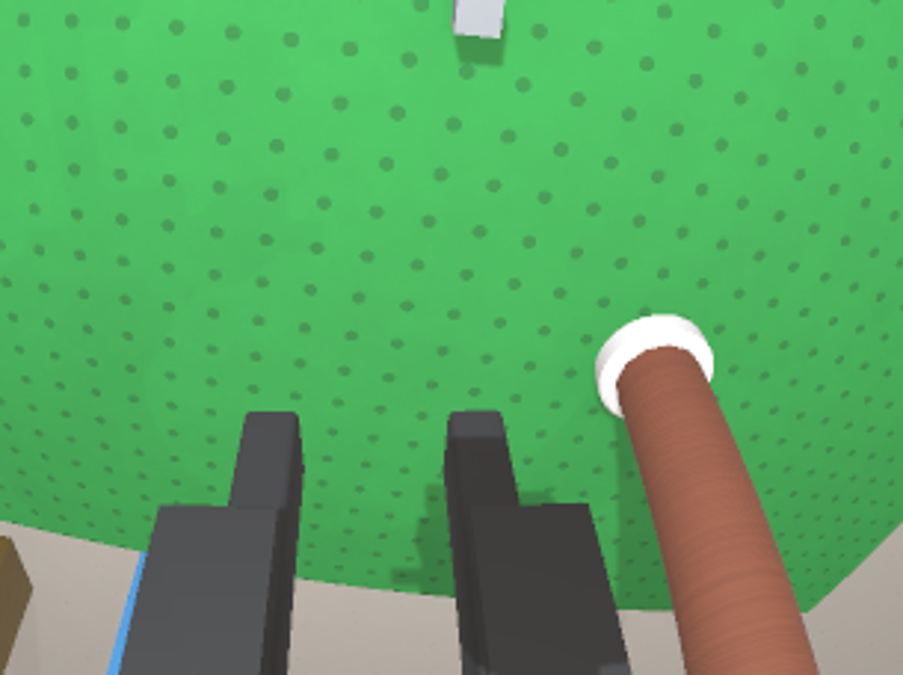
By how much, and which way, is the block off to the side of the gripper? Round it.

Right 5 cm

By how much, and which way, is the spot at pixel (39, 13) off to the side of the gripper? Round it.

Left 19 cm

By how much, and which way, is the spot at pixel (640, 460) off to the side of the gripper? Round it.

Right 17 cm

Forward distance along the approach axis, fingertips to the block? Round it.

24 cm

